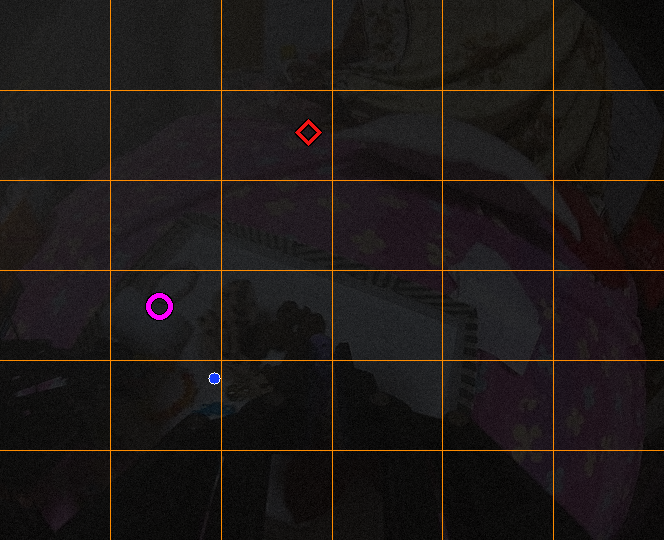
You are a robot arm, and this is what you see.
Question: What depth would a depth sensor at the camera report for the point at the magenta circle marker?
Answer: The distance between the lens and the point at the magenta circle marker is 18.7 cm.

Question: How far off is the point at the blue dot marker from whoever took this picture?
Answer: The point at the blue dot marker appears at a camera distance of 18.8 cm.

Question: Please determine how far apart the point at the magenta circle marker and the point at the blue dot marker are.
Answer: The vector from the point at the magenta circle marker to the point at the blue dot marker has a length of 7.7 cm.

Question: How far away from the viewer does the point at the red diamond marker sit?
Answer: From where the picture was taken, the point at the red diamond marker is about 52.4 cm away.

